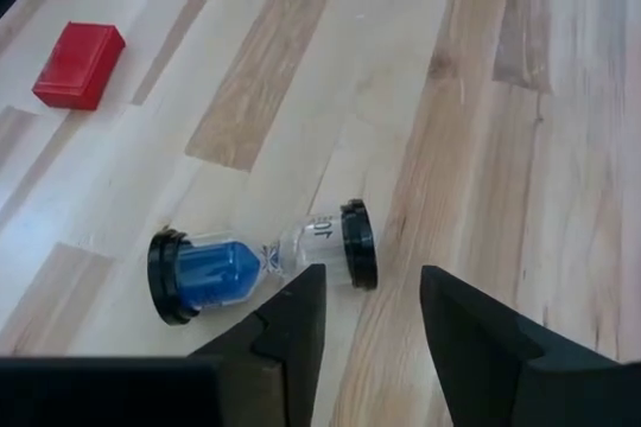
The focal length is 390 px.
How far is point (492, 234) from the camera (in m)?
0.219
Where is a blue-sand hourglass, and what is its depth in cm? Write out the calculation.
Pixel: (209, 268)
Opposite edges: (148, 280), (372, 245)
Size in the image = √((372 - 148)² + (280 - 245)²) = 227 px
Real size ≈ 10.0 cm
Depth = focal length · real size / size in the image = 390 · 10.0 / 227 = 17.2 cm
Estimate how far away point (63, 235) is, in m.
0.220
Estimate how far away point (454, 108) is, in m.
0.254
